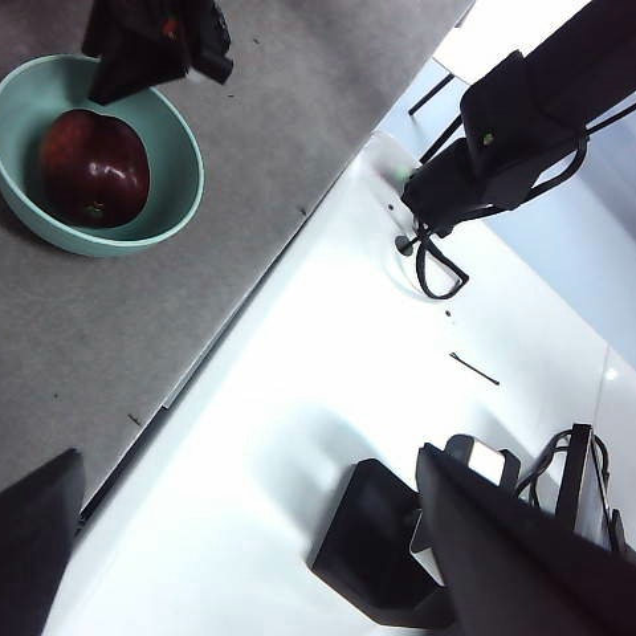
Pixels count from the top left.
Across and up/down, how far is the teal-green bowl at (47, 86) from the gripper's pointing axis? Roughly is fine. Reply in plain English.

Go 12 cm to the left and 7 cm up.

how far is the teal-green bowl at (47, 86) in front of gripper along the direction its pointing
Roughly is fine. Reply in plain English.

The teal-green bowl at (47, 86): 28 cm.

